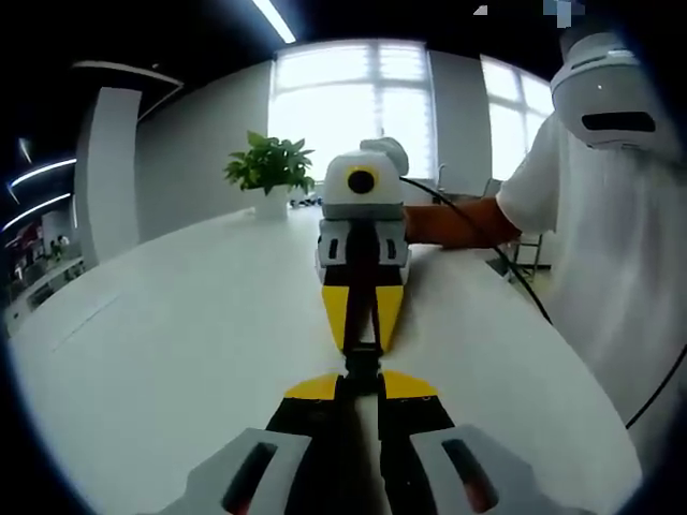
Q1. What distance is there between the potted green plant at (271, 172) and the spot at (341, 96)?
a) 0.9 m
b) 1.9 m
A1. b)

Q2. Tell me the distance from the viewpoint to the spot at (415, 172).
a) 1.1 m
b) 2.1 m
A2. b)

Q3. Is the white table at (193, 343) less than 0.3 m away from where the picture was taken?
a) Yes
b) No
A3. a)

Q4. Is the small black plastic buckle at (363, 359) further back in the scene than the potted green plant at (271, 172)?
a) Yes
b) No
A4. b)

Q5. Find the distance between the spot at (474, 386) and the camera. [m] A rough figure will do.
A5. 0.1 m

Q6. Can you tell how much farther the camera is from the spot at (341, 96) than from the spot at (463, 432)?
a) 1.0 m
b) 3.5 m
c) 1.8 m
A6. c)

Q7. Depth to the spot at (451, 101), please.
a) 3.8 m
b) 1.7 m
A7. b)

